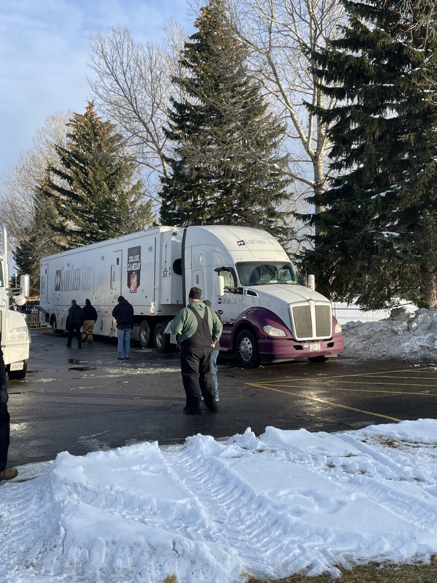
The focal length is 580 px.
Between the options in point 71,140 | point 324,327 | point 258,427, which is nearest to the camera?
point 258,427

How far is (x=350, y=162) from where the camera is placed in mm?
19328

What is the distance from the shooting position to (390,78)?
18266mm

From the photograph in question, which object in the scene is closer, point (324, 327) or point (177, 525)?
point (177, 525)

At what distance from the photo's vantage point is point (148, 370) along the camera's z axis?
13.9m

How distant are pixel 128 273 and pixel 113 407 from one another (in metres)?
11.4

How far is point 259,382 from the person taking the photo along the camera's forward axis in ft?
38.7

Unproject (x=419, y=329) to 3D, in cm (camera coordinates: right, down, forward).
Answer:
(560, 106, 1612)

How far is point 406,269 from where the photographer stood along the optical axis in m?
16.9

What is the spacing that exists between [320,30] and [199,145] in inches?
281

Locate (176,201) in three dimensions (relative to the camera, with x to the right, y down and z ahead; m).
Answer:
(-2.05, -4.38, 28.28)

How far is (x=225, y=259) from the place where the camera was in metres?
15.6

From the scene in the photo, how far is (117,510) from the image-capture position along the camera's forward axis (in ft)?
13.6

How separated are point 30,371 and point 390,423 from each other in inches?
380

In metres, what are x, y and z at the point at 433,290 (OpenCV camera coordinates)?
(6.84, -0.05, 18.47)

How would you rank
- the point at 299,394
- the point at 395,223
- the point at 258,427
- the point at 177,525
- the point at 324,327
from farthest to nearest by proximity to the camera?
the point at 395,223 > the point at 324,327 > the point at 299,394 > the point at 258,427 > the point at 177,525

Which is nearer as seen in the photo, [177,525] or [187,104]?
[177,525]

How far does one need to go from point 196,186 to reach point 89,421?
69.3ft

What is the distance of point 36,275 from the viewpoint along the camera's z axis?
164 feet

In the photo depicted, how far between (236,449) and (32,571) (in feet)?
9.05

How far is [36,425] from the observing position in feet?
25.9

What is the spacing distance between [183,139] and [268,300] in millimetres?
15501
